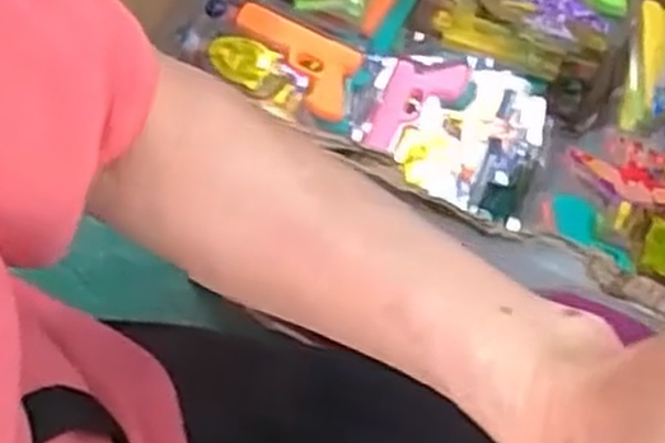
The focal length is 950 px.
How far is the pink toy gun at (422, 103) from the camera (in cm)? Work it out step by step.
Edges: (363, 141), (470, 68)
Real size ≈ 10.5 cm
Size in pixels = sqrt((470 - 363)^2 + (141 - 68)^2) = 130 px
Distance = focal length * real size / size in pixels = 950 * 10.5 / 130 = 76.7 cm
